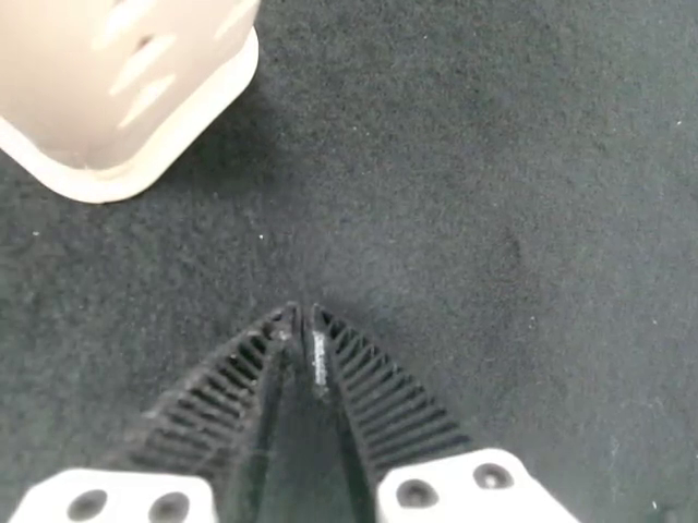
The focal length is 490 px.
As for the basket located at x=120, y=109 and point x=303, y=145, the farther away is point x=303, y=145.
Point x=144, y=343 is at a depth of 5.1 in.
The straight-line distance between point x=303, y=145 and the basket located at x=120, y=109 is 2.6 in.
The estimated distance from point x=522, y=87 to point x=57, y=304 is 6.5 in.
